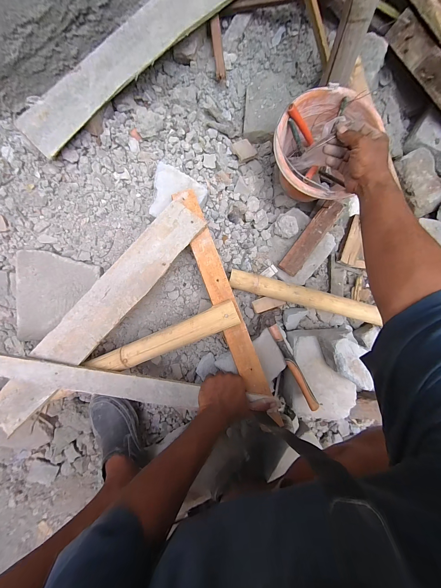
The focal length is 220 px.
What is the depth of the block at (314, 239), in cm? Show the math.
Edge pixels: (337, 202), (285, 272)
True size: about 25.6 cm
Apparent size = sqrt((337 - 285)^2 + (272 - 202)^2) = 87 px
Distance from the camera = focal length * true size / apparent size = 220 * 25.6 / 87 = 64.7 cm
